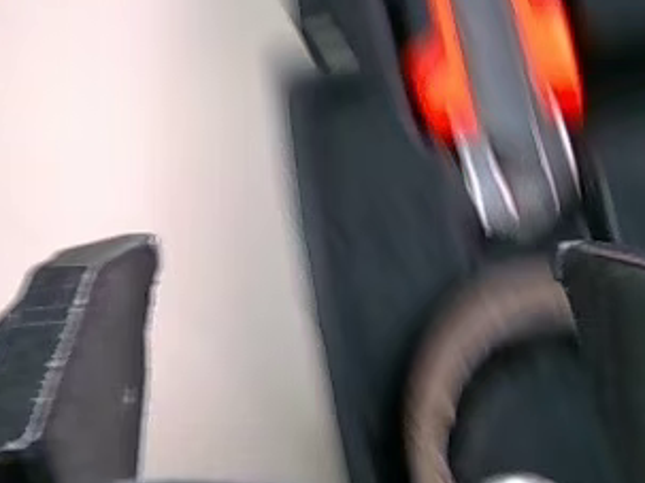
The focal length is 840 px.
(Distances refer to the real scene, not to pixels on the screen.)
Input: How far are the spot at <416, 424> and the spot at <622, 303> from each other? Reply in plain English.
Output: Close to 0.046 meters.
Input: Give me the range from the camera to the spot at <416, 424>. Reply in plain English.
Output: 0.127 meters.
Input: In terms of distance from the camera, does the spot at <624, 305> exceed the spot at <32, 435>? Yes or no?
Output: Yes.
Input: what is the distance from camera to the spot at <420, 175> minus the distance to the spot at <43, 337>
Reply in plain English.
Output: About 0.070 meters.
